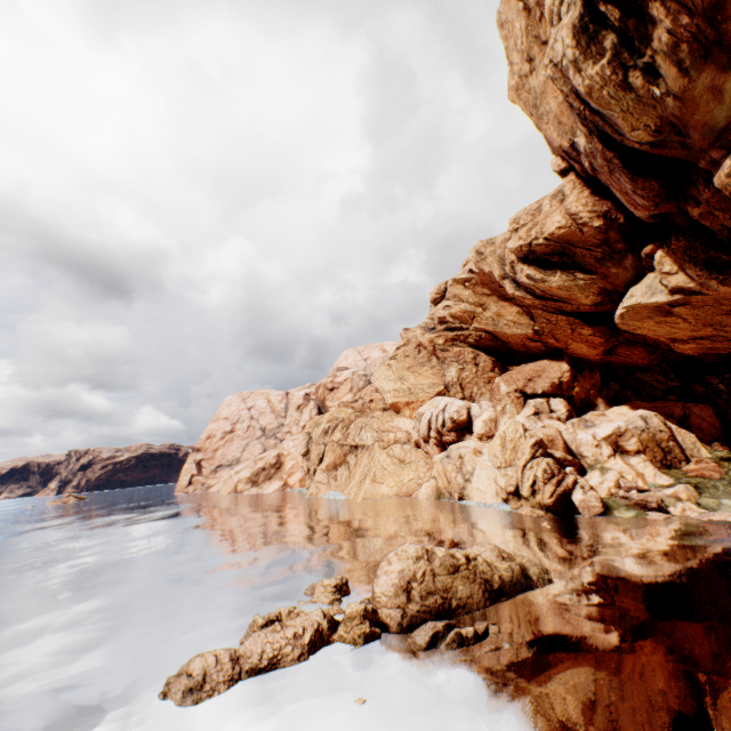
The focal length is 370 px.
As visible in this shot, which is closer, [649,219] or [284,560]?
[284,560]

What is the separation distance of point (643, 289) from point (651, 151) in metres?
13.7

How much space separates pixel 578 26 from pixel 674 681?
27536mm

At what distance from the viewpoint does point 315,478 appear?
204ft

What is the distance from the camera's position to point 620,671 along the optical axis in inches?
430

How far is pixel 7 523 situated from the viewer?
194ft

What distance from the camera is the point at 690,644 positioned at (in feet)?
39.1

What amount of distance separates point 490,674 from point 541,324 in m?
40.3

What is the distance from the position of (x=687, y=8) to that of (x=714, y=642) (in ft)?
76.2

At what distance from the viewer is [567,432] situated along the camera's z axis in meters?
39.4

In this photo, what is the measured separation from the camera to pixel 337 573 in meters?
21.7

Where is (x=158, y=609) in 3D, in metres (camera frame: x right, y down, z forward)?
(-10.56, 12.42, 18.61)

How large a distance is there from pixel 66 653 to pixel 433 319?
5473cm

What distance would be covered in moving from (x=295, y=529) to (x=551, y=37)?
43309mm

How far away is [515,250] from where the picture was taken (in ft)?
123

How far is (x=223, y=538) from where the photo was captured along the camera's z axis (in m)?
34.0

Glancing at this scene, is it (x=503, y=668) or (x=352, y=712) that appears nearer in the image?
(x=352, y=712)

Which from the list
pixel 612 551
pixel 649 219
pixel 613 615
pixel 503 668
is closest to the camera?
pixel 503 668

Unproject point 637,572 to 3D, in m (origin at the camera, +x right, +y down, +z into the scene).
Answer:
(13.43, 10.22, 18.02)

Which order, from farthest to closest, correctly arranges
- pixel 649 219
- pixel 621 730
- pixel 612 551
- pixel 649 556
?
1. pixel 649 219
2. pixel 612 551
3. pixel 649 556
4. pixel 621 730

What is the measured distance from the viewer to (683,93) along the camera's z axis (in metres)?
16.0

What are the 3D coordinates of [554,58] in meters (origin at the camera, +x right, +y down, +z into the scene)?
(10.76, -17.45, 20.80)

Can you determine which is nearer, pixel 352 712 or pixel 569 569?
pixel 352 712
